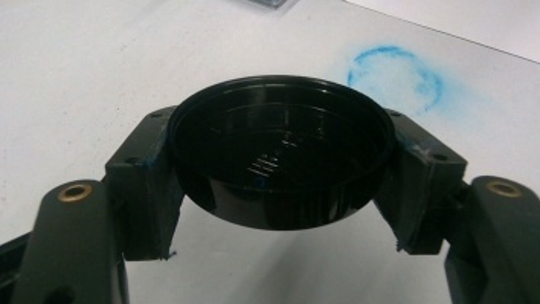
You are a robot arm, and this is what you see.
[request] How much is the width of the round black cap in cm? Round it.
[reply] 6 centimeters
[request] Which of the round black cap or the white paper sheet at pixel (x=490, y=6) is the shorter distance from the camera?
[reply] the round black cap
